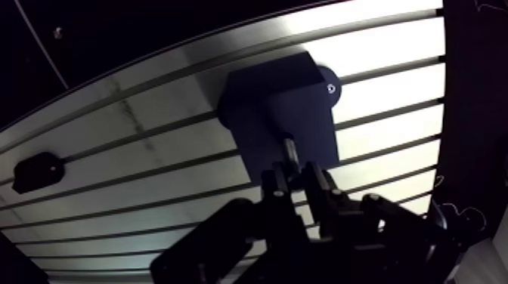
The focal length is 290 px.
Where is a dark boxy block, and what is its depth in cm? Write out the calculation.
Position in the image: (278, 106)
Edge pixels: (230, 131), (334, 106)
Span in the image = √((334 - 230)² + (131 - 106)²) = 107 px
Actual span ≈ 7.6 cm
Depth = focal length × actual span / span in the image = 290 × 7.6 / 107 = 20.6 cm
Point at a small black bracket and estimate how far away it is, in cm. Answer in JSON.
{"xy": [35, 170], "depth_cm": 31.3}
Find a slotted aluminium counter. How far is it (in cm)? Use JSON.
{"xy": [385, 46], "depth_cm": 23.6}
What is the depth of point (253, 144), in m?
0.215
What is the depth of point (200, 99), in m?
0.272
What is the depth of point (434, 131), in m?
0.287
